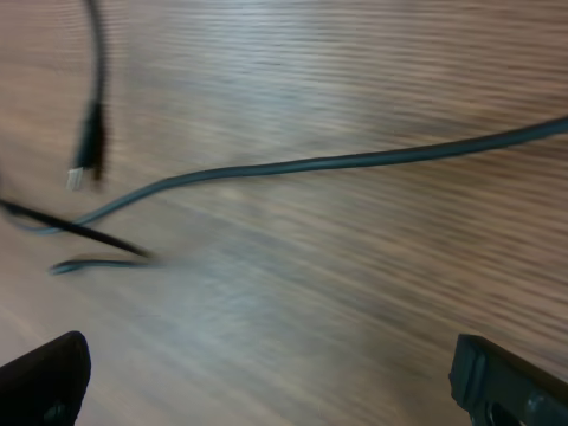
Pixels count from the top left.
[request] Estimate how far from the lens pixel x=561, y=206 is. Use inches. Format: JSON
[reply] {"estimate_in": 4.3}
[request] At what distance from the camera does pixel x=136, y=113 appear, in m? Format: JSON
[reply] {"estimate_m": 0.192}
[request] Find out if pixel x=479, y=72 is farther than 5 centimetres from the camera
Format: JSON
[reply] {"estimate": true}
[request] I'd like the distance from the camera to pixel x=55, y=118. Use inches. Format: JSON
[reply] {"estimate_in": 9.0}
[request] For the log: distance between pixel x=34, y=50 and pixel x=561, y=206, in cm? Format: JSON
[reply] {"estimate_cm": 27.9}
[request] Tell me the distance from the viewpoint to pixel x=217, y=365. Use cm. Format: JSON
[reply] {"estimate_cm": 18.7}
